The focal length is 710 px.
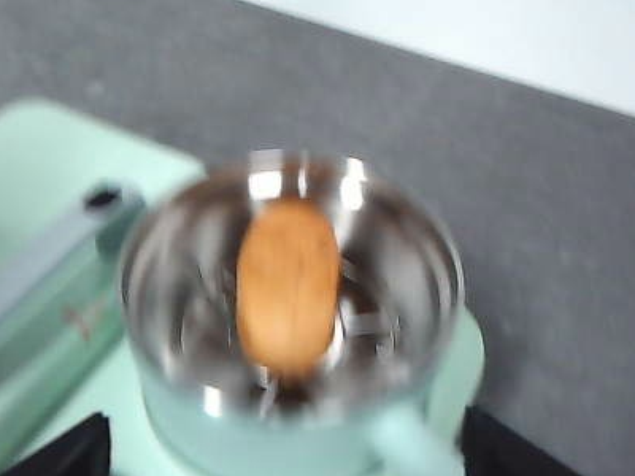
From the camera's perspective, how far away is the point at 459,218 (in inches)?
21.90

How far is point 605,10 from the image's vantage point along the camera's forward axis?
61.7cm

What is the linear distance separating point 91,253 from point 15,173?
0.093m

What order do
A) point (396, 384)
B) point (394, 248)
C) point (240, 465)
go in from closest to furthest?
point (396, 384), point (240, 465), point (394, 248)

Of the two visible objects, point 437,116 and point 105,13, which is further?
point 105,13

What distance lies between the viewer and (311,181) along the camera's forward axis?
37.1 centimetres

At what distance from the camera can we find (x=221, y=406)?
0.281 m

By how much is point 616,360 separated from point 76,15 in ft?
1.948

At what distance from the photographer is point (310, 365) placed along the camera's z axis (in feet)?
1.049

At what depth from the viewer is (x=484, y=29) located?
2.215 feet

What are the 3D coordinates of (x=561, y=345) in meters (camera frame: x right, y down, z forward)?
(0.161, 0.071, 0.480)

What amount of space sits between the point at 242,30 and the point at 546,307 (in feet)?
1.357

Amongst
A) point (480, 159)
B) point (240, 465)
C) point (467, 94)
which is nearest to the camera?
point (240, 465)

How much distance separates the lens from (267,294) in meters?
0.319

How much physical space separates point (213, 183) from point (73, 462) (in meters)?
0.265

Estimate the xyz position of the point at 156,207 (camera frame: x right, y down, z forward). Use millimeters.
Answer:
(-76, -15, 335)

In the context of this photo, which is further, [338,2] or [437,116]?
[338,2]

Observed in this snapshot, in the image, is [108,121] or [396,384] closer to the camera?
[396,384]

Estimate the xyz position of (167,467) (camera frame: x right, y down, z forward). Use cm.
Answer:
(-7.4, 11.3, 34.7)

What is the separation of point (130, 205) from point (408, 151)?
301mm

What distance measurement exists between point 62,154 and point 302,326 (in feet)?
0.728

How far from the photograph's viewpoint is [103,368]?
38.0 cm

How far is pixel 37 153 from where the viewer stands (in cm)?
44.8
